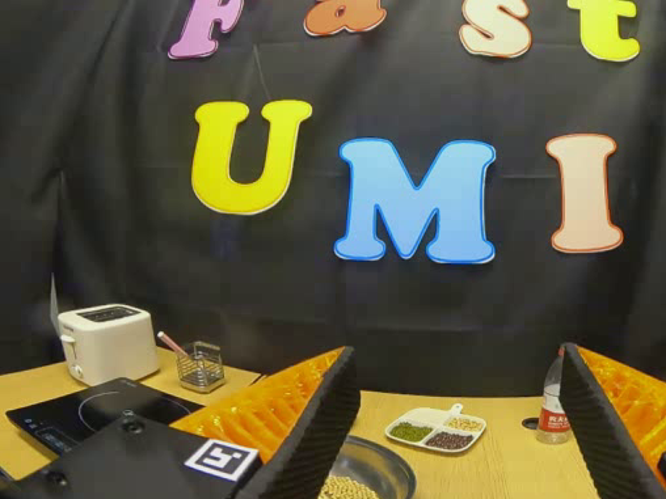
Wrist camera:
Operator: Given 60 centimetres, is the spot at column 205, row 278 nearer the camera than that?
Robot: No
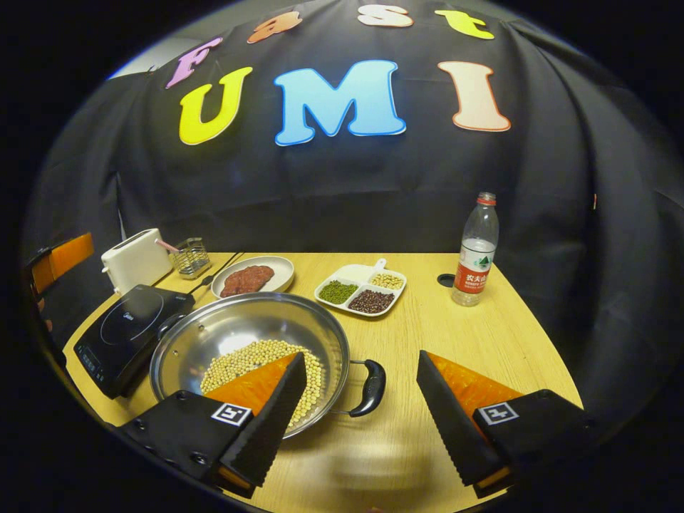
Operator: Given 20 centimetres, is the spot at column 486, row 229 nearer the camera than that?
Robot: No
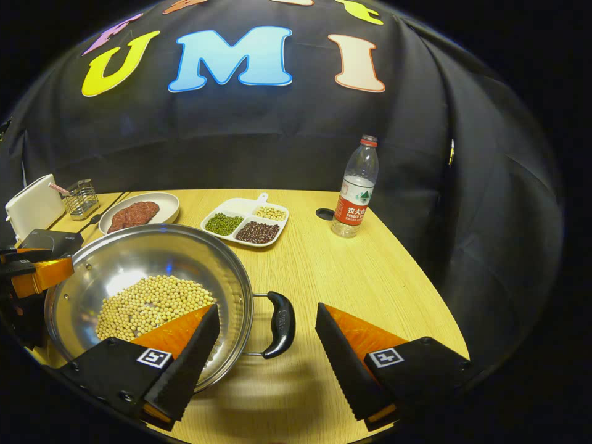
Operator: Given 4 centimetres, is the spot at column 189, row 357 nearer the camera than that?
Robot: No
